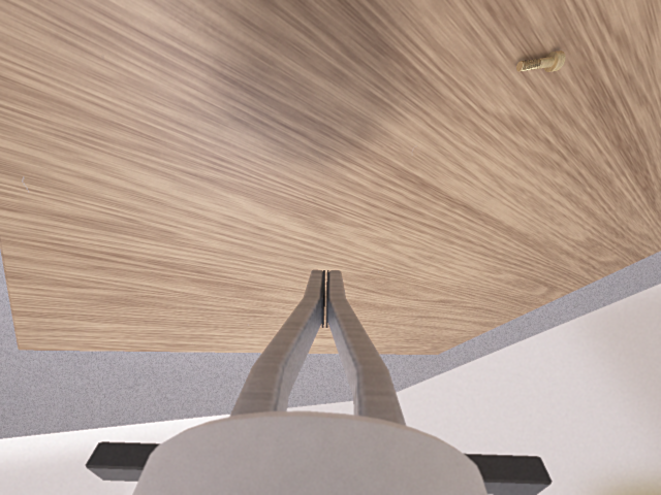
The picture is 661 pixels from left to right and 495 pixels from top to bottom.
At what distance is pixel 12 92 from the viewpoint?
0.125 m

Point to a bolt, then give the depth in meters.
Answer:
[546,62], 0.156 meters

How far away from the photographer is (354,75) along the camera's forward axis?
0.486 feet

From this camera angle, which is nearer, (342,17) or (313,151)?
(342,17)

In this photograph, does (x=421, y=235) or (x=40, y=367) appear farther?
(x=40, y=367)

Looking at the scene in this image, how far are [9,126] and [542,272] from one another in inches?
21.16

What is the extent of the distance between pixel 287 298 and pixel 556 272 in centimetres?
39.0

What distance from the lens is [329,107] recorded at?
15.9cm

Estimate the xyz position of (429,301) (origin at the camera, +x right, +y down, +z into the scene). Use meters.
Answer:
(0.140, 0.077, 0.413)

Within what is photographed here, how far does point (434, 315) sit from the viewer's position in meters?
0.462

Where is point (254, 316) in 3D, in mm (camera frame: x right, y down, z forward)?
(-89, 80, 339)

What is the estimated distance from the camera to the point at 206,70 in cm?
13.3

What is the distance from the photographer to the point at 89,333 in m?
0.296

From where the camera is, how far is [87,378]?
2046 mm

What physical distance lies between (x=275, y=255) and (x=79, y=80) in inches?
6.39

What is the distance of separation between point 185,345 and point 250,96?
33.0 centimetres

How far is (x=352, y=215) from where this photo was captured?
0.233m
